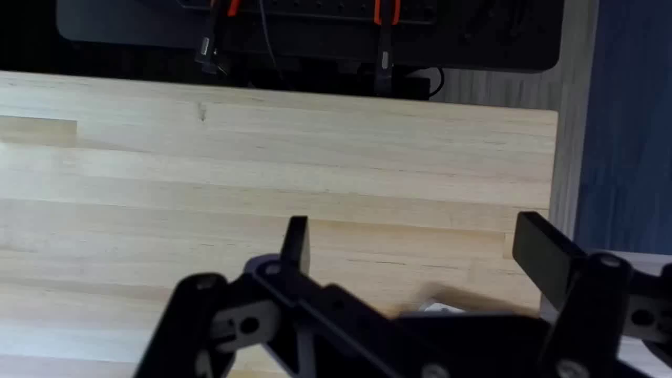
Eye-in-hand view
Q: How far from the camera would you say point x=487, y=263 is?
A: 19.1 inches.
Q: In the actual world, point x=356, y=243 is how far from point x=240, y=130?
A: 7.7 inches.
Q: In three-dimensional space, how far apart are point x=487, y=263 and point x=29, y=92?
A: 23.4 inches.
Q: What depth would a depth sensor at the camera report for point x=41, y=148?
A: 18.2 inches.
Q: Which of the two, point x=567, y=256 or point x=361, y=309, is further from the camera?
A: Point x=567, y=256.
